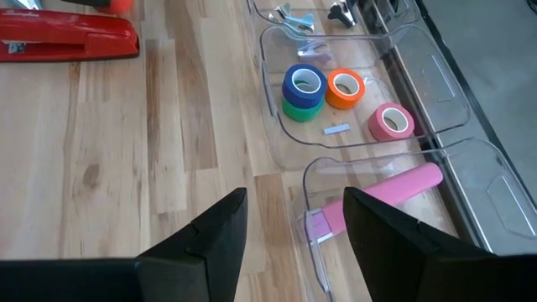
### With pixel rows counted downward from the top edge, which has the larger row number, the blue roll or the red stapler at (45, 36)?
the blue roll

### If the red stapler were removed, would the number of items to the right of the gripper, from the camera's view, go down?
no

### Would the blue roll have a bigger row number than the red stapler in an image array where row 0 is the top?
yes

### Turn the photo upside down with a half-turn. Is the red stapler then to the left or right of the blue roll?
right

